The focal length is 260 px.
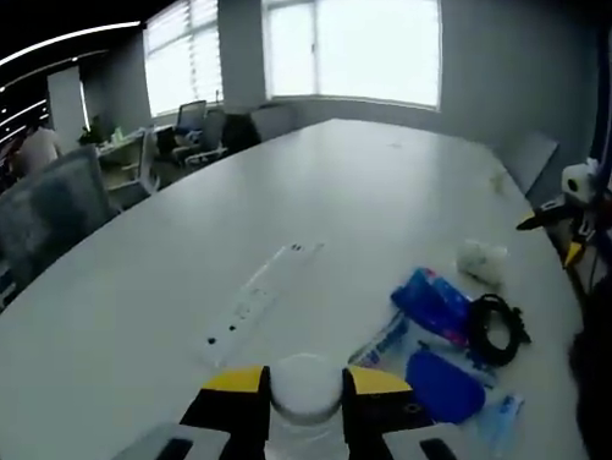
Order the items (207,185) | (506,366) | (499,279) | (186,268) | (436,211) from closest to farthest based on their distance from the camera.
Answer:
(506,366) → (499,279) → (186,268) → (436,211) → (207,185)

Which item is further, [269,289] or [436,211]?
[436,211]

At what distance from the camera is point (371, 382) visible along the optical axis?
0.084m

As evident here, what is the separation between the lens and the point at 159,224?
1.937 ft

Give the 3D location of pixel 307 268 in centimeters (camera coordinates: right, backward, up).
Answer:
(0.2, -41.4, -6.2)

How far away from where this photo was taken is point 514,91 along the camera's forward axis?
44.85 inches

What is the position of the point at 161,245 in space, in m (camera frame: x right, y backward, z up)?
(-0.321, -0.512, -0.030)

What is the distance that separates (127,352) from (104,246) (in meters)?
0.395

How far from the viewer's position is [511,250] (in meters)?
0.393

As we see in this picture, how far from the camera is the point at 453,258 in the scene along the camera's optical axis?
1.299 feet

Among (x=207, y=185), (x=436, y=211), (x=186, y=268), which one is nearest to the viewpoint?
(x=186, y=268)

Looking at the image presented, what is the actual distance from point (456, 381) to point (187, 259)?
1.569 ft

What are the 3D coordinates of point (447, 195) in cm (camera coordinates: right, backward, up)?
(35.6, -58.1, 9.2)

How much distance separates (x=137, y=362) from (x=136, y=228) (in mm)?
427

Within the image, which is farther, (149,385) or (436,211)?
(436,211)

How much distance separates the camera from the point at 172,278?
1.384 ft

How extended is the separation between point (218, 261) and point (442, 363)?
1.290ft

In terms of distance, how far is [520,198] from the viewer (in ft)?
1.843

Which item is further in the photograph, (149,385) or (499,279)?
(499,279)

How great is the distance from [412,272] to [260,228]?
30.3 centimetres

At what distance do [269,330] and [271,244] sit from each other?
186mm

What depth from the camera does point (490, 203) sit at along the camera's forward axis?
1.784 feet

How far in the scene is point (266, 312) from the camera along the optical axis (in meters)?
0.348
